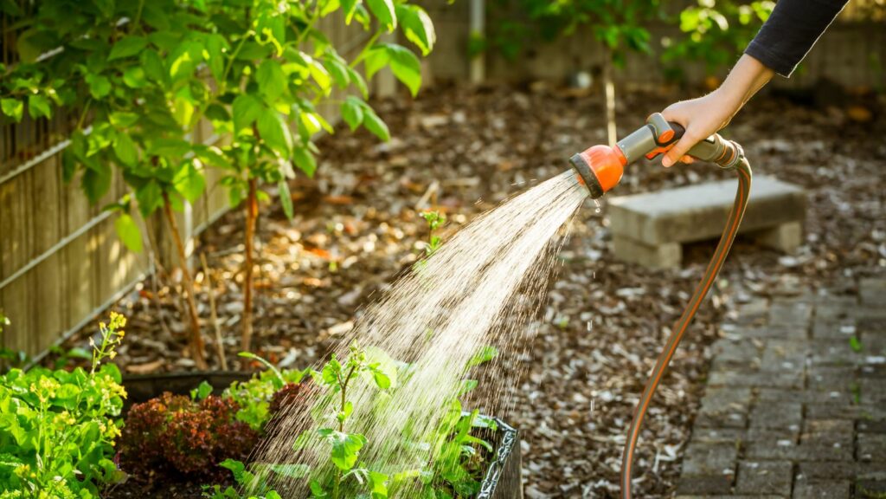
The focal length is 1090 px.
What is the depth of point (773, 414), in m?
3.89
